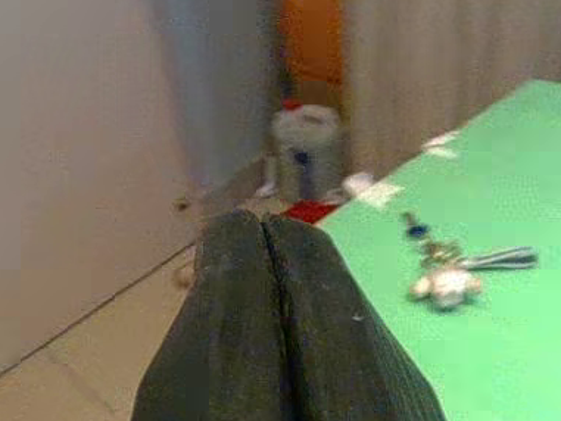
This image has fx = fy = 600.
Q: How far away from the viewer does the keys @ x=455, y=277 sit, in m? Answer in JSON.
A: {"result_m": 0.510}
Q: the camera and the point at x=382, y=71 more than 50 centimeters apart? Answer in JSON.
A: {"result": true}
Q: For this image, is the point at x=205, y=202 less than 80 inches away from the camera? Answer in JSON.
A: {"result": true}
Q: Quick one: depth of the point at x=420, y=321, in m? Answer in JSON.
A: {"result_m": 0.499}
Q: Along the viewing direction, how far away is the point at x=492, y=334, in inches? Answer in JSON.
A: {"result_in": 18.9}
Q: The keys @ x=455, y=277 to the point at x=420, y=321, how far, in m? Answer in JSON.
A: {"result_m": 0.048}
